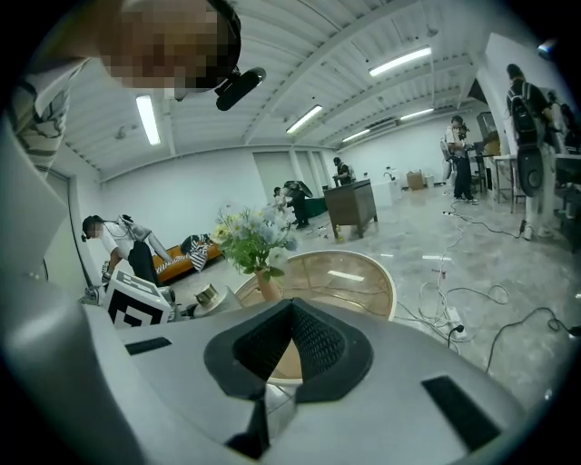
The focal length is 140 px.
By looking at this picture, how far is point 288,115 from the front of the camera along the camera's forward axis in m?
2.790

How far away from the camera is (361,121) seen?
3653mm

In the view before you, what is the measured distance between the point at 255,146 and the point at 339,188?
3.273m

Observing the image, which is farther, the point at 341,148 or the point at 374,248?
the point at 341,148

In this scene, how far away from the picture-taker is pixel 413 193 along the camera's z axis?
11.159 feet

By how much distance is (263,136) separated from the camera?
348.8 cm

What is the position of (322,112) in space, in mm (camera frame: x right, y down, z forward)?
(808, -3143, 2930)

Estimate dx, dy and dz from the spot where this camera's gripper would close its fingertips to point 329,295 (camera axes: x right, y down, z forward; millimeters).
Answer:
(195, 273, 528)

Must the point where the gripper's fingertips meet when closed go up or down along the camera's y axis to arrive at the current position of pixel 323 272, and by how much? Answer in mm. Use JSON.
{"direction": "down", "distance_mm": 167}

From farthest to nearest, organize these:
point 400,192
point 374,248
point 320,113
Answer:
point 400,192 > point 320,113 > point 374,248

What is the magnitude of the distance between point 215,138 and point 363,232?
3801 millimetres

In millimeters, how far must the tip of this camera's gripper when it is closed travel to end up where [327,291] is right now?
630

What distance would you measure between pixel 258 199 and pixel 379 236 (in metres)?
3.146

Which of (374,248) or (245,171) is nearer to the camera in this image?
(374,248)

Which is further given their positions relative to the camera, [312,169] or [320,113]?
[312,169]

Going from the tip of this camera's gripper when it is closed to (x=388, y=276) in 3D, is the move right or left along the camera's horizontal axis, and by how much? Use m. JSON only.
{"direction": "right", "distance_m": 0.306}

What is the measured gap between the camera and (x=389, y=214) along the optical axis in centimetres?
224.9

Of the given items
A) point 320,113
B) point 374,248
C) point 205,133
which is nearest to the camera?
point 374,248

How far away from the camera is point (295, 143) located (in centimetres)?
420.3

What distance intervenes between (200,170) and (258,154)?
71.02 inches

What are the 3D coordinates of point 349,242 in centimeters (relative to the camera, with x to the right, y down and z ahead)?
(75.8, 15.5, 174.9)

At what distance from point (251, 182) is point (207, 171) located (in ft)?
3.871

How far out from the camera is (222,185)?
124.58 inches

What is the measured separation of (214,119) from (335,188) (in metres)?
2.700

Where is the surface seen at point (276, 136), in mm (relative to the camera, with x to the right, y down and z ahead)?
(-486, -2884, 3723)

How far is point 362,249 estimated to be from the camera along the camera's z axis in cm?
144.0

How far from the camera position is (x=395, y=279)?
840mm
